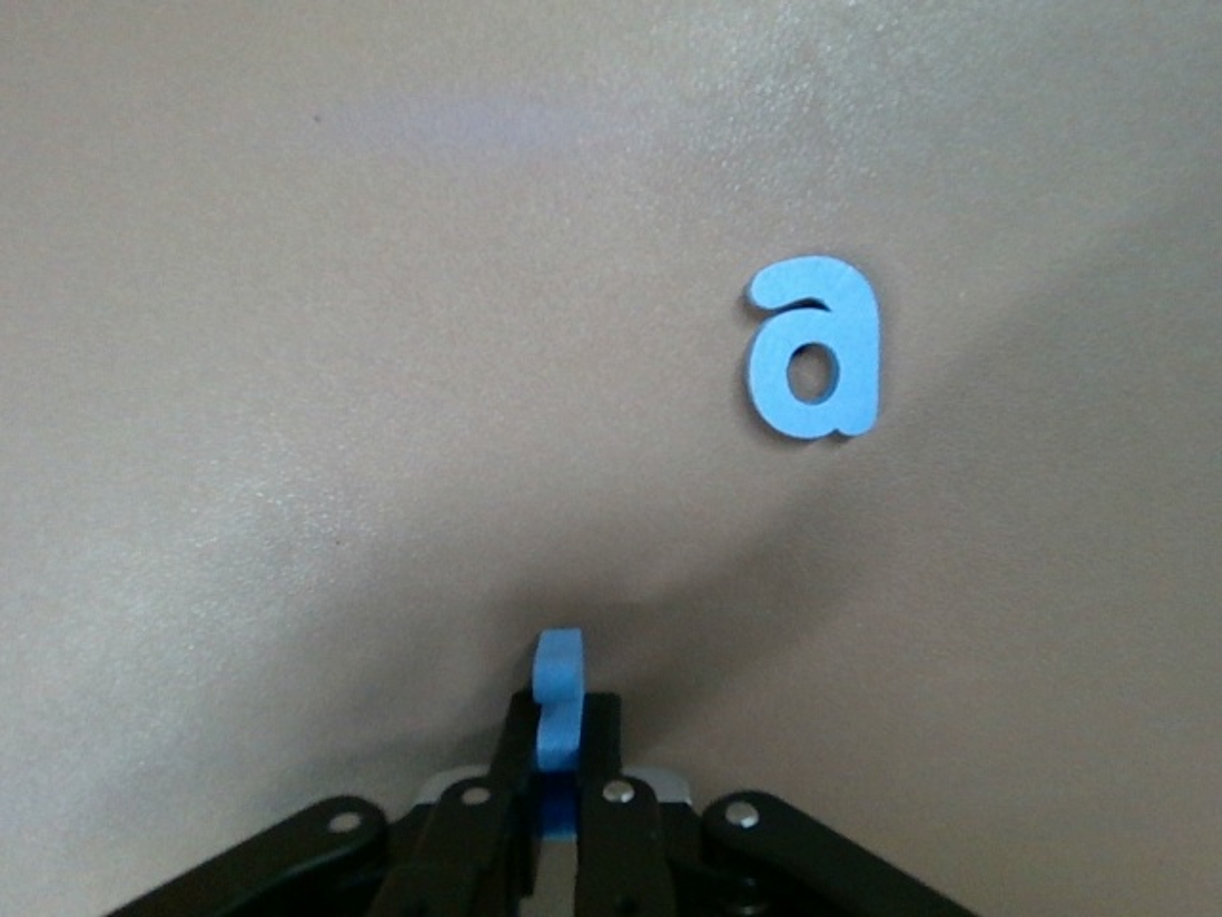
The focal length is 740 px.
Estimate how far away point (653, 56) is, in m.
0.136
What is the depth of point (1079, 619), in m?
0.150
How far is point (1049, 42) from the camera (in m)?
0.133
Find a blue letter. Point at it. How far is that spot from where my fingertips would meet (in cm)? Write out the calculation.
Where the fingertips would meet: at (566, 730), depth ~ 16.4 cm
Blue letter: at (821, 295), depth ~ 13.4 cm
Ahead = object depth - fingertip depth = 13.4 - 16.4 = -3.0 cm
Right of the fingertips ~ 4.8 cm
Down from the fingertips ~ -9.0 cm
Distance = sqrt(ahead**2 + right**2 + down**2) = sqrt((-3.0)**2 + 4.8**2 + (-9.0)**2) = 10.6 cm
